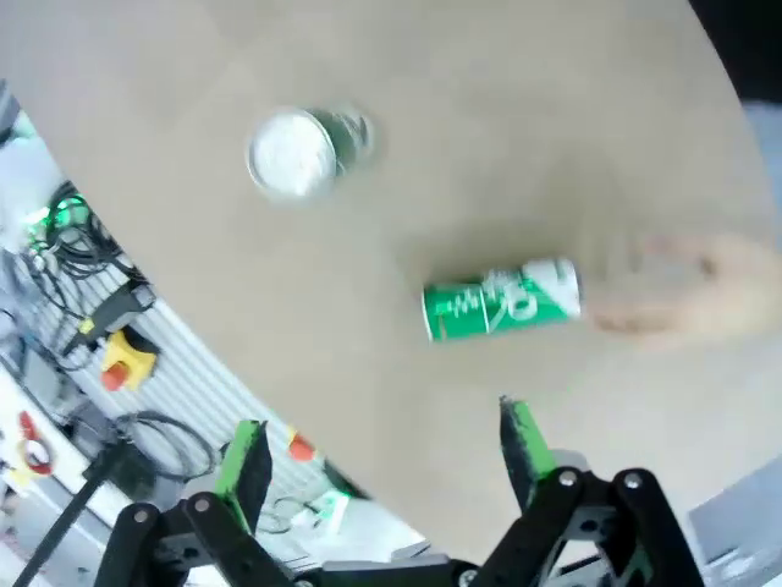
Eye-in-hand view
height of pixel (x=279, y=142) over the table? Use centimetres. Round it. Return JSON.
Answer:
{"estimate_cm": 13}
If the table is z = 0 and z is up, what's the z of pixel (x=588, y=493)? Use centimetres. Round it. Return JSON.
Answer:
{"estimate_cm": 29}
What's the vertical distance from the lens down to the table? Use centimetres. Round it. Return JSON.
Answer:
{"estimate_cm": 37}
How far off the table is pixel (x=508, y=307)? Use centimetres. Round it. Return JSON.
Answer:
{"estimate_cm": 5}
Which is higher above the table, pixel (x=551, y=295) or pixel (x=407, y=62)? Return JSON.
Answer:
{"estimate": "pixel (x=551, y=295)"}
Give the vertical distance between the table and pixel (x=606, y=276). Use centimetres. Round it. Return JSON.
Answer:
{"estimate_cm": 0}
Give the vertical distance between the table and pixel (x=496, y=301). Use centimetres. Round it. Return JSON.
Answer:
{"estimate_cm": 5}
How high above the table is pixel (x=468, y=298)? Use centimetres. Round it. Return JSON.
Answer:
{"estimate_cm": 5}
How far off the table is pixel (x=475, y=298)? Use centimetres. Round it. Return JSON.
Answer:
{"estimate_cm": 5}
